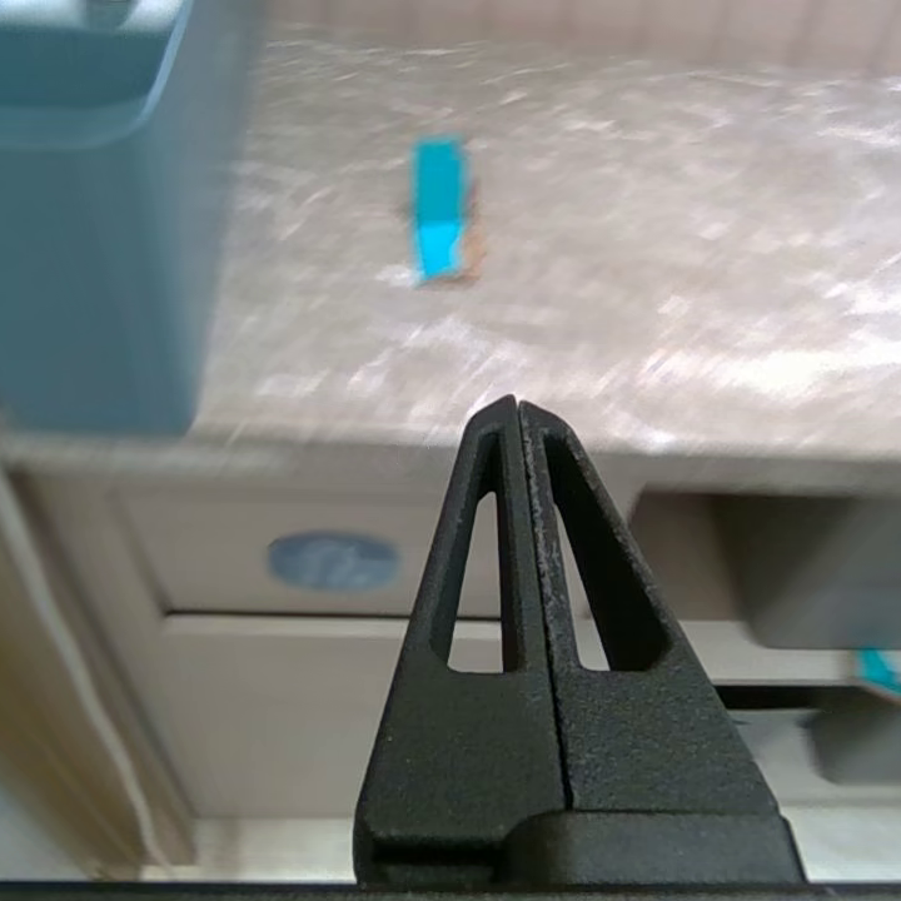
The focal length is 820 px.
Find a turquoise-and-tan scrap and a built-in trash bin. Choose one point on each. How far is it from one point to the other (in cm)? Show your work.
Turquoise-and-tan scrap: pixel (439, 227), depth ≈ 57.5 cm
Built-in trash bin: pixel (335, 561), depth ≈ 64.1 cm
Offset in the image plane ≈ 25.5 cm
Depth offset = 64.1 - 57.5 = 6.6 cm
Distance = √(offset in the image plane² + depth offset²) = √(25.5² + 6.6²) = 26.3 cm
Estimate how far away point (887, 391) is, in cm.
52.1
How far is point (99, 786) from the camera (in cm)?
86.6
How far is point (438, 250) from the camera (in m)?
0.562
